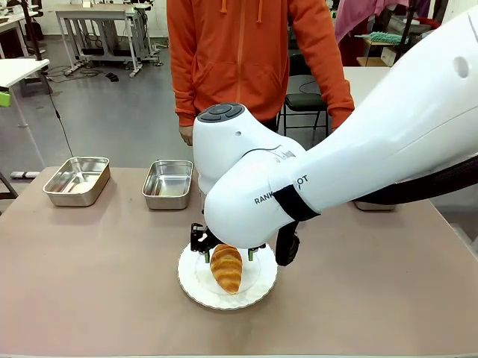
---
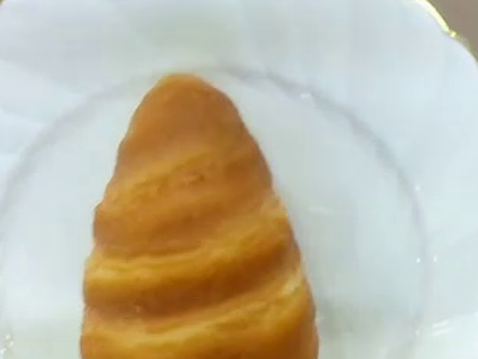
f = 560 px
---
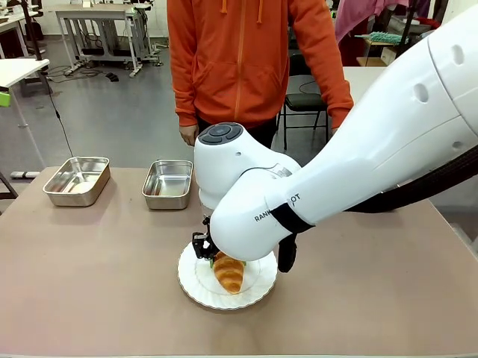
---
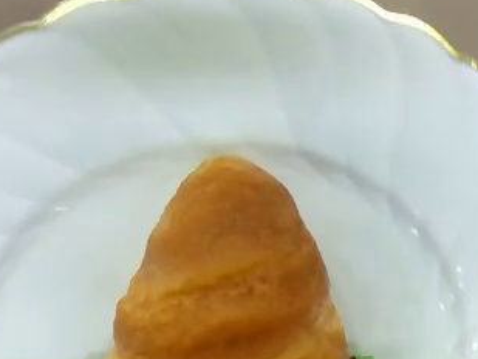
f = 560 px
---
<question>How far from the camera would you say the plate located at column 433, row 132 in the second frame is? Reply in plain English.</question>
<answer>The depth is 16.1 centimeters.</answer>
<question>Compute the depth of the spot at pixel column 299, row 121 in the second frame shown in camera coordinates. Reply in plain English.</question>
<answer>The depth is 16.0 centimeters.</answer>
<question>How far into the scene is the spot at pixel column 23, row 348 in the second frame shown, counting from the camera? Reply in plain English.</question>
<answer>17.0 centimeters.</answer>
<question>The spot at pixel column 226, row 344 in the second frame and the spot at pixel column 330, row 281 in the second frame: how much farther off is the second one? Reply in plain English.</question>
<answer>About 4.0 centimeters.</answer>
